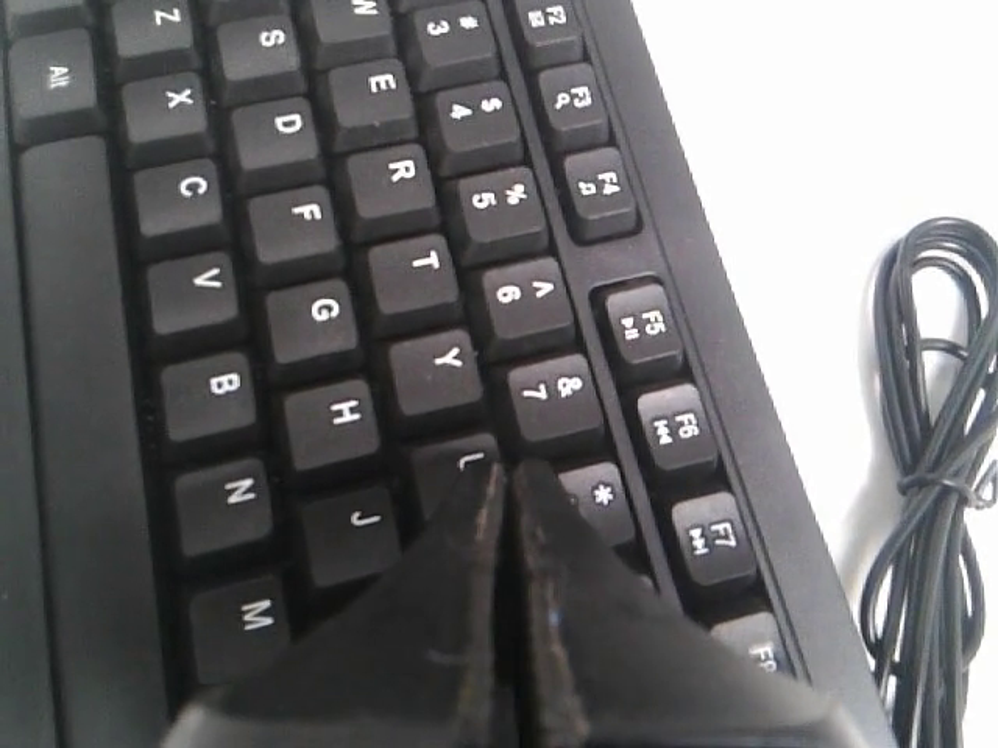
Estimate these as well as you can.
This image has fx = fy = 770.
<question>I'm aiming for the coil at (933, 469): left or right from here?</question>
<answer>Right for the coil at (933, 469).</answer>
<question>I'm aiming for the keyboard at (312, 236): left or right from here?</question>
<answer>Left for the keyboard at (312, 236).</answer>
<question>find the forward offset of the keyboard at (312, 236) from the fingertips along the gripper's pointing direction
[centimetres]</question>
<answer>The keyboard at (312, 236) is 3.8 cm ahead.</answer>
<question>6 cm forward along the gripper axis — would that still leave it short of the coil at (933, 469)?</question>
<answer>Nope</answer>
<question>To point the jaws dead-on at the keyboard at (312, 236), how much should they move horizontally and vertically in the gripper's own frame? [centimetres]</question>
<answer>The gripper should go 3.5 cm to the left and 4.3 cm up.</answer>
